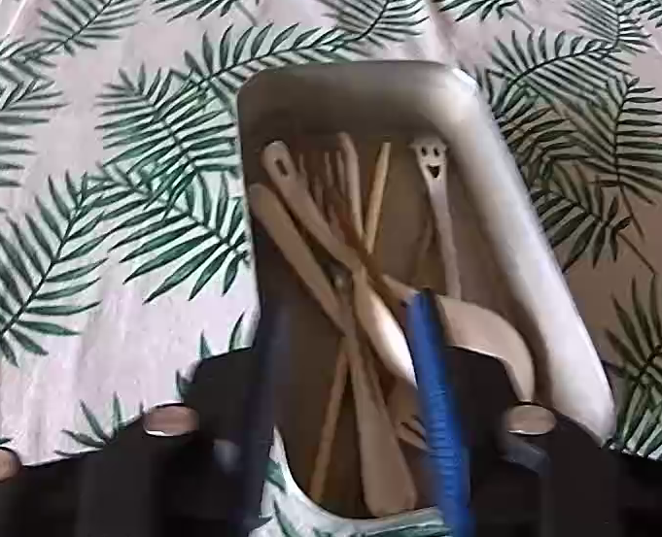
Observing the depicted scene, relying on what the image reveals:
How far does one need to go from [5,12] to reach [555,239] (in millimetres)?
407

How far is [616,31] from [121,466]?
480 millimetres

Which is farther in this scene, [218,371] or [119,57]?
[119,57]

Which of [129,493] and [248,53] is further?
[248,53]

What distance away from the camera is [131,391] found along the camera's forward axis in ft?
0.809

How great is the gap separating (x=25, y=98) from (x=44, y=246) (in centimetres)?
11.2

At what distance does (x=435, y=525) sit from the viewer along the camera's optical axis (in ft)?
0.752

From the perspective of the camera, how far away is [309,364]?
0.851 ft

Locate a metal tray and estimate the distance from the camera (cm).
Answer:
(523, 198), 25.3 cm

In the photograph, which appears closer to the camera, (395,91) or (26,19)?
(395,91)

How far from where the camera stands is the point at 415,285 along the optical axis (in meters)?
0.284

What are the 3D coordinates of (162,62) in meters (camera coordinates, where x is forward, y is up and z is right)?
(0.349, 0.126, -0.107)

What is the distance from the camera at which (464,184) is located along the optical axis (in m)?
0.314

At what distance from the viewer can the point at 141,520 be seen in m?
0.072

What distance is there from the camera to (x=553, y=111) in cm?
35.9

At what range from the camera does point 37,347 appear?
250 mm

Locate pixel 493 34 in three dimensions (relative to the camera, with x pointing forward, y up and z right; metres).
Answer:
(0.395, 0.166, 0.118)

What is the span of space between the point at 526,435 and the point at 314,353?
181 millimetres
